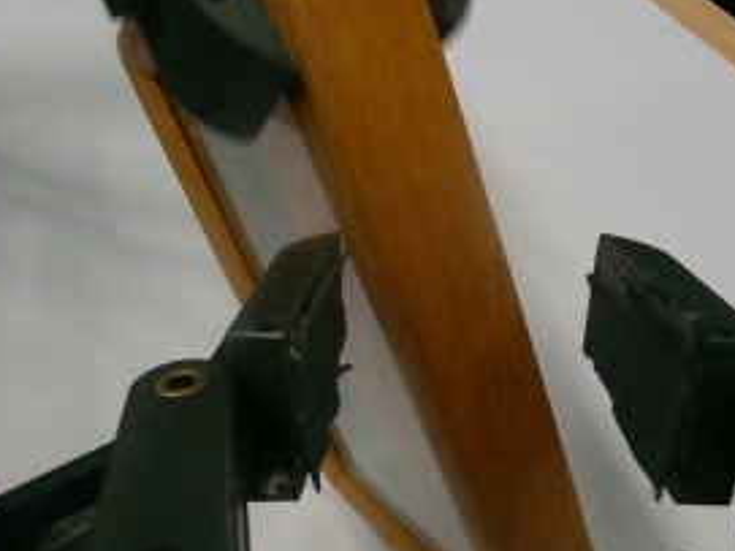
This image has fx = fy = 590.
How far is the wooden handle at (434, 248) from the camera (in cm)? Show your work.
Actual size: about 2.2 cm
Endpoints: (363, 275), (495, 225)
Apparent size = sqrt((495 - 363)^2 + (275 - 225)^2) = 141 px
Depth = focal length * actual size / apparent size = 590 * 2.2 / 141 = 9.2 cm
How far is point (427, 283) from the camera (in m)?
0.090
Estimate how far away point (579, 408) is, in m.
0.250
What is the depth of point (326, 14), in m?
0.076
